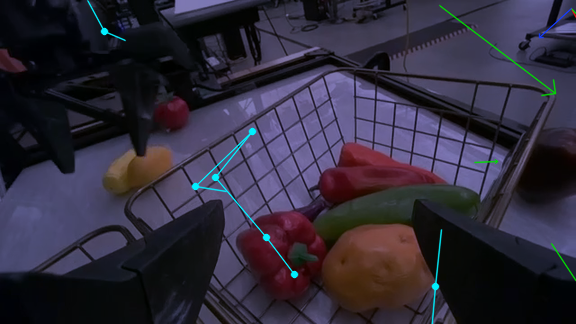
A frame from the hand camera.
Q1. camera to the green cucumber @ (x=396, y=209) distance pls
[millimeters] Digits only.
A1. 278

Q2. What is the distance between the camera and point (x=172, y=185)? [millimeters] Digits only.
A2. 442

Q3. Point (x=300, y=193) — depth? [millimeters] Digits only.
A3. 375

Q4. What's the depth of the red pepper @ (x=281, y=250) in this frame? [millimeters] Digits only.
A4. 248

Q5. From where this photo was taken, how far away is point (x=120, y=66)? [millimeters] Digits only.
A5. 245

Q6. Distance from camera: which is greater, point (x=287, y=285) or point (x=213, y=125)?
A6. point (x=213, y=125)

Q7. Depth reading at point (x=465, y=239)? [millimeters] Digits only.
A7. 78

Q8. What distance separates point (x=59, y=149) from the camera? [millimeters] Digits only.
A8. 254

